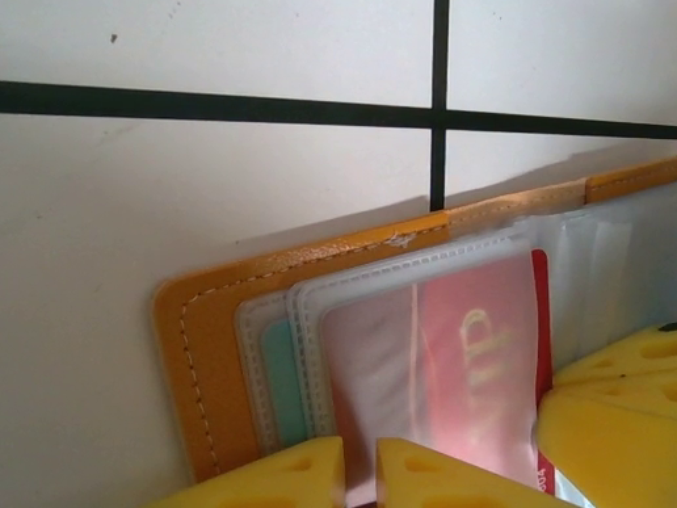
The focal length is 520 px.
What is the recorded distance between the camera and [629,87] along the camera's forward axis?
0.447 feet

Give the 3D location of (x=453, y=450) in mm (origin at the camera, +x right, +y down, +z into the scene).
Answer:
(24, 40, 104)

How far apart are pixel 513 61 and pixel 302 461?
0.301 feet

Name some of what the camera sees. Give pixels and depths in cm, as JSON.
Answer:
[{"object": "teal card", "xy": [278, 374], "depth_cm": 8.6}]

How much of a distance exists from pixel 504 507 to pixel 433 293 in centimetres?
4.1

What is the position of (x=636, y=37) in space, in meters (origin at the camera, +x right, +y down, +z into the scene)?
(0.078, -0.057, 0.135)

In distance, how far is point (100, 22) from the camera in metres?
0.07

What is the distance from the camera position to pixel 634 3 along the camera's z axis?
0.13m

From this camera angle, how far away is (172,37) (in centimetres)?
7.6

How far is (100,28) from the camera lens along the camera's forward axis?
2.80 inches

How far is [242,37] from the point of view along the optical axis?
0.08 m

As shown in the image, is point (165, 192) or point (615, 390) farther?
point (615, 390)

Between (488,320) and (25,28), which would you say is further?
(488,320)

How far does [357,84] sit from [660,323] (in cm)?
11.2

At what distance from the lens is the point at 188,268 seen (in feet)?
0.27

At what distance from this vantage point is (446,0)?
0.10m

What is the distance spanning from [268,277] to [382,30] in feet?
0.16
